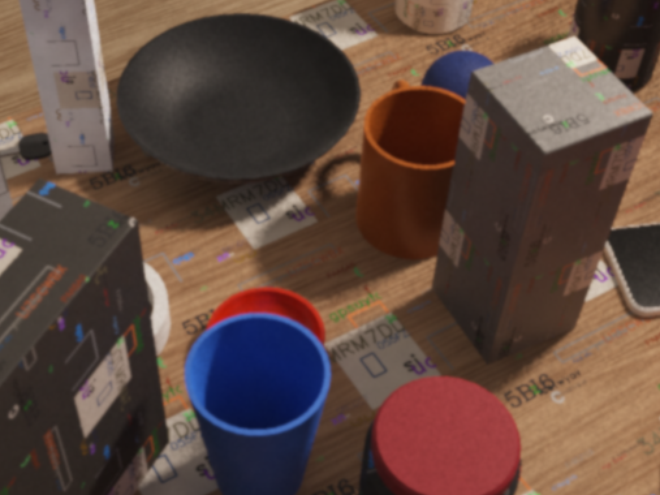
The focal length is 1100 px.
| closer to camera (the can seen at (x=628, y=12) vs the box seen at (x=16, y=397)) | the box |
| closer to camera (the cup seen at (x=258, y=394) vs point (x=111, y=67)) | the cup seen at (x=258, y=394) |
| closer to camera (point (x=583, y=145) vs point (x=391, y=345)) | point (x=583, y=145) |
| closer to camera (point (x=449, y=235) vs point (x=253, y=1)) | point (x=449, y=235) |
| point (x=234, y=334) → point (x=449, y=235) length | 0.174 metres |
| point (x=234, y=334) camera distance | 0.624 metres |
